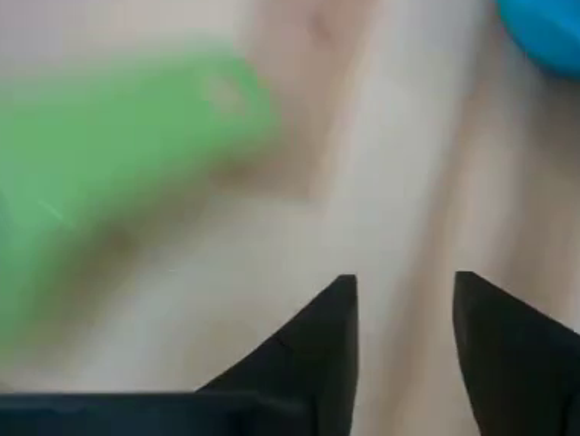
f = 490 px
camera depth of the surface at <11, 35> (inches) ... 7.0
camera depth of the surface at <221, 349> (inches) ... 6.2
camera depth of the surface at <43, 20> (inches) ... 6.9
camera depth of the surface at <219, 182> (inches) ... 6.4
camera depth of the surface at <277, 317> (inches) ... 6.2
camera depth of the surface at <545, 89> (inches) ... 6.2
